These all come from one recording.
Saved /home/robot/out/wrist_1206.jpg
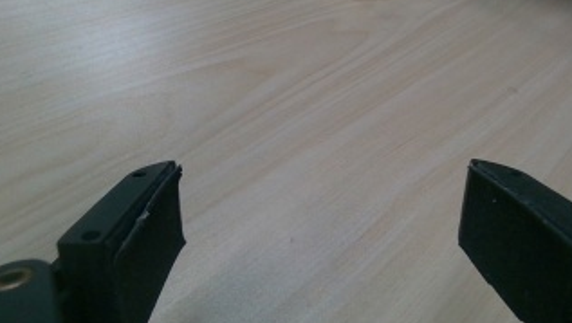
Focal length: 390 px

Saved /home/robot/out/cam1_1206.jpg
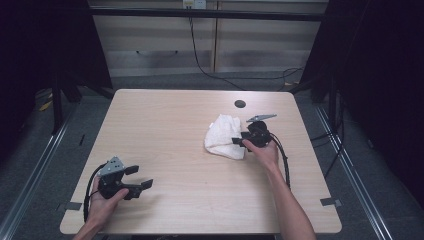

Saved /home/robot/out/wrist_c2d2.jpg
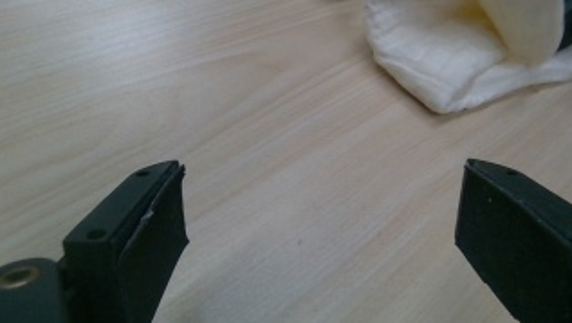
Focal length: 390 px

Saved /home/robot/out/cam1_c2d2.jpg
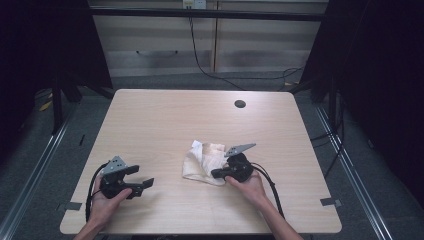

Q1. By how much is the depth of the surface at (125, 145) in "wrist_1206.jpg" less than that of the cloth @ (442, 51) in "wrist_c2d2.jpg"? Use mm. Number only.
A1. 45

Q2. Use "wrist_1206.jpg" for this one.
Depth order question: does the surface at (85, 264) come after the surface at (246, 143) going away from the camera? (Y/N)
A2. N

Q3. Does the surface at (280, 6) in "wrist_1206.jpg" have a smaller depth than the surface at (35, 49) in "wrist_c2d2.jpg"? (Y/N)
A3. N

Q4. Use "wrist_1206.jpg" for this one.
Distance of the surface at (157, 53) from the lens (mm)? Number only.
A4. 205

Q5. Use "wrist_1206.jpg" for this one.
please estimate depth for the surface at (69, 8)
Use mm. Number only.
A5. 217

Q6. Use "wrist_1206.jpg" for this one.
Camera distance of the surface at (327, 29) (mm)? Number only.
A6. 244

